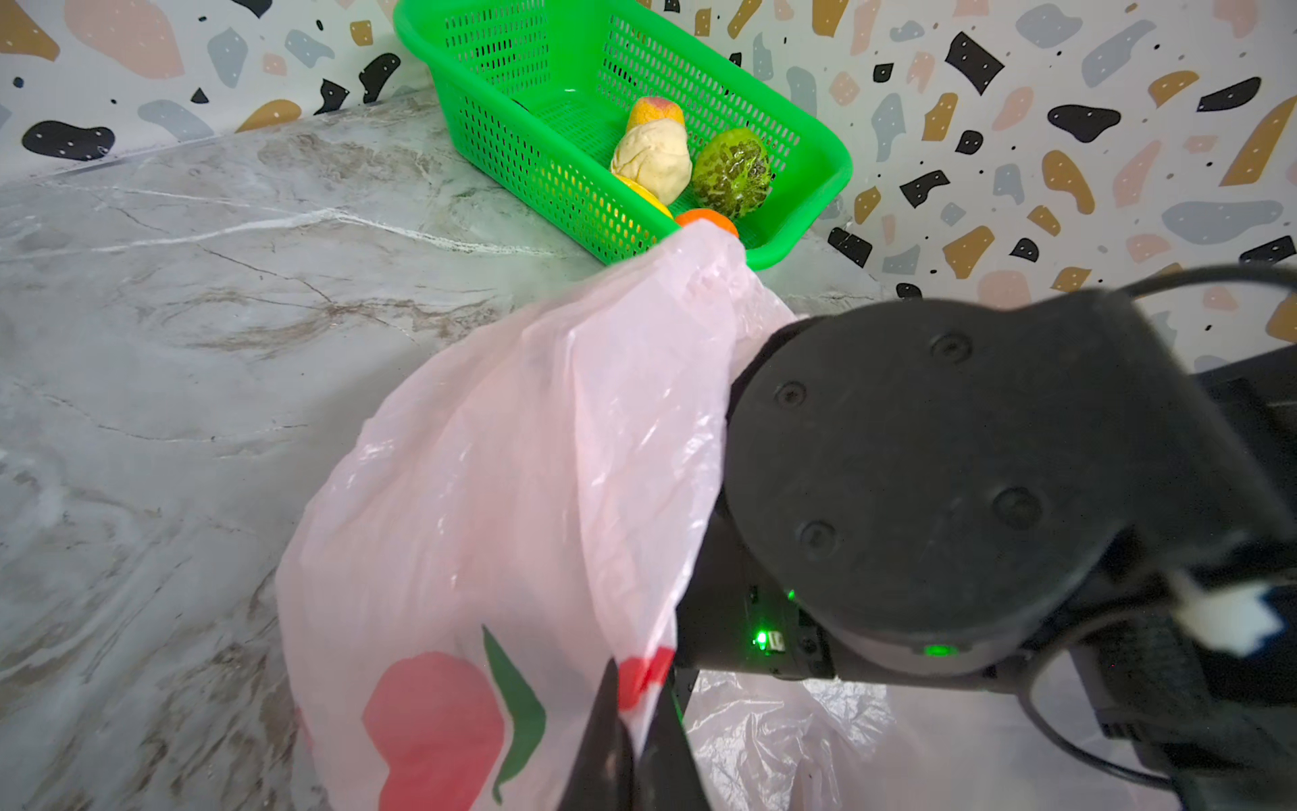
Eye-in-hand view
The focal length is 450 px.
> will need to grip the bumpy green ball at pixel 731,167, how wide is it
0.074 m.
> Estimate the camera's range to the basket at pixel 542,69.
0.503 m.
